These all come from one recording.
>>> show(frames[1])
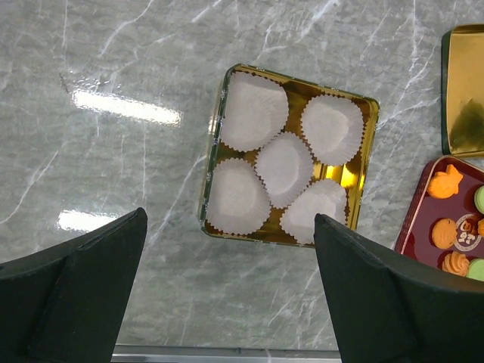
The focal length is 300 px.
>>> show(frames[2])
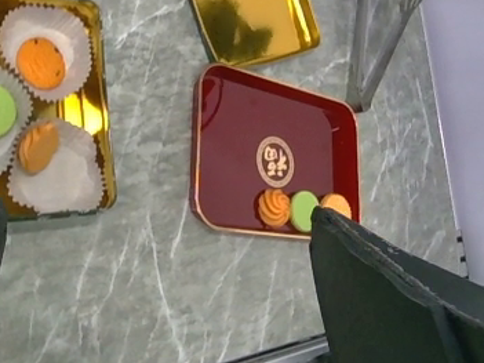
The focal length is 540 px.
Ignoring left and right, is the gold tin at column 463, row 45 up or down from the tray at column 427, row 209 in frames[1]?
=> up
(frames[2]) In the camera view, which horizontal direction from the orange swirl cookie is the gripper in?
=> left
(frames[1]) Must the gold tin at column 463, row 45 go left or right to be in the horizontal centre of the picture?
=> left
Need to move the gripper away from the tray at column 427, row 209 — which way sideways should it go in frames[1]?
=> left
